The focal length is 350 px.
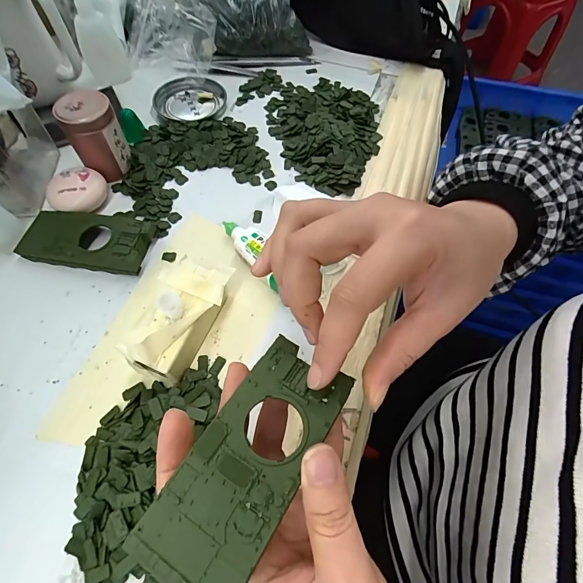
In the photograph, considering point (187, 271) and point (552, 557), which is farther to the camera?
point (187, 271)

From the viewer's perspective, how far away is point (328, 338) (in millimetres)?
150

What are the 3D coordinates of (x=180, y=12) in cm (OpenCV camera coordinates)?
(-11.8, -29.7, 37.6)

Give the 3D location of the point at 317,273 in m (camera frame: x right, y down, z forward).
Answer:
(0.012, -0.008, 0.156)

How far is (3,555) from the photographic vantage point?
20.1 cm

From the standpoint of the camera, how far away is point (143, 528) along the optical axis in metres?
0.132

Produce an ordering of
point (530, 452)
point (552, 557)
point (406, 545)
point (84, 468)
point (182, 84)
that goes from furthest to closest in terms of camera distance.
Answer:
point (182, 84)
point (406, 545)
point (84, 468)
point (530, 452)
point (552, 557)

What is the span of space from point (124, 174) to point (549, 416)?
0.379 m

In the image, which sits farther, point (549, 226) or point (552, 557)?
point (549, 226)

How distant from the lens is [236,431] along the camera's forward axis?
0.152 metres

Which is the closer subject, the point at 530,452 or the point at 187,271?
the point at 530,452

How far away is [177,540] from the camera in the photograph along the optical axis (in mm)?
131

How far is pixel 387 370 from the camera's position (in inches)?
6.25

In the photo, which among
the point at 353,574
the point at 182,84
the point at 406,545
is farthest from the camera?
the point at 182,84

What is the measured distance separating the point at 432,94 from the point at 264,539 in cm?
45.9

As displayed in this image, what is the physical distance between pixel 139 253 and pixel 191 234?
49mm

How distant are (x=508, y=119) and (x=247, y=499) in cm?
97.0

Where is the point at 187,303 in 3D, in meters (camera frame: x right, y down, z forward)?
(-0.071, 0.008, 0.242)

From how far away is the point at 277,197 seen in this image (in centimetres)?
32.4

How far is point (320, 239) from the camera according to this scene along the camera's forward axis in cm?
15.1

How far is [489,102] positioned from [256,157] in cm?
72.7

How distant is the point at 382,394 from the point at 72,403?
209 millimetres

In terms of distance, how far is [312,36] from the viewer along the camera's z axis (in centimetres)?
46.4
